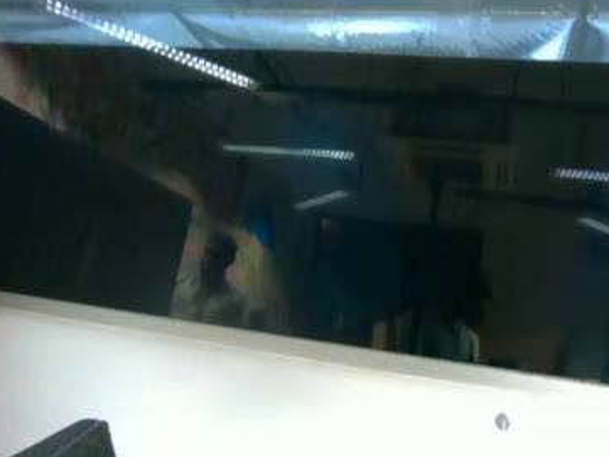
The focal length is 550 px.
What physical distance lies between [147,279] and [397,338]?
40.5 centimetres

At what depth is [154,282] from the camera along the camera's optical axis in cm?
88.8

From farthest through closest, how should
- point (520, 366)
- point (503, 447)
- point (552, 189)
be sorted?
point (552, 189), point (520, 366), point (503, 447)

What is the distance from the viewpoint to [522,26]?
5.764 feet

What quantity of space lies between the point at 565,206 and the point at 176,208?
23.47 inches

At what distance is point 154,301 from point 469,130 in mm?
546

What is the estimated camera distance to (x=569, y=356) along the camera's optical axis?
66.6 cm

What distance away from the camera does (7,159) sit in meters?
1.05

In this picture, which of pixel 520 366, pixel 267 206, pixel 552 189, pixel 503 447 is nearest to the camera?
pixel 503 447

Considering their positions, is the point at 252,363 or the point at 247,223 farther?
the point at 247,223

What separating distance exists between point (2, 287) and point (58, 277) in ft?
0.34

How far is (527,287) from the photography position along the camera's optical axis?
2.317ft

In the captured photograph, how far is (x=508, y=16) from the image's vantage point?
1.78 m

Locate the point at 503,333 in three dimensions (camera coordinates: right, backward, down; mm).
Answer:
(267, -700, 140)

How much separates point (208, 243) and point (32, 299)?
28.0 centimetres

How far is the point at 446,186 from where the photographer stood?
78.2cm

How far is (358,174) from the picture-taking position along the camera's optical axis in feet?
2.72

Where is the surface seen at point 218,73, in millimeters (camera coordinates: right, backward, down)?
(-140, -963, -261)

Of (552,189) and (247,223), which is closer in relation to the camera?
(552,189)

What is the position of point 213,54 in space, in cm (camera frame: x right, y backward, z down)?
(-15.1, -97.6, -29.6)

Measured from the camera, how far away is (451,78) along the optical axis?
825mm

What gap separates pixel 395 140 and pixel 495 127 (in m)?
0.15

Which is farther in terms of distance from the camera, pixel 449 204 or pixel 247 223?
pixel 247 223
